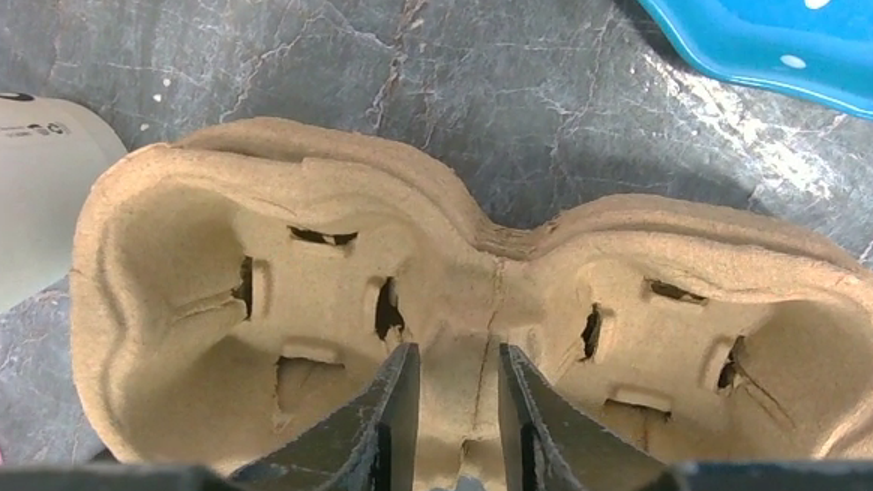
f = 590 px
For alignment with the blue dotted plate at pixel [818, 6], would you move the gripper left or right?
Right.
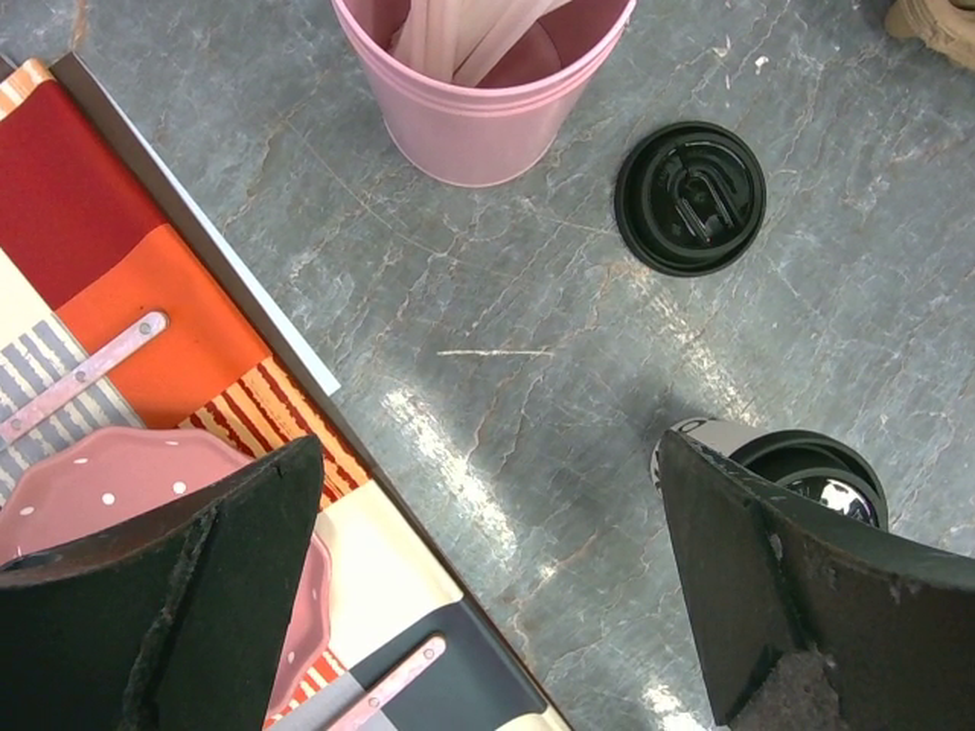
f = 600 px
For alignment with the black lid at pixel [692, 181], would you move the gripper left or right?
Right.
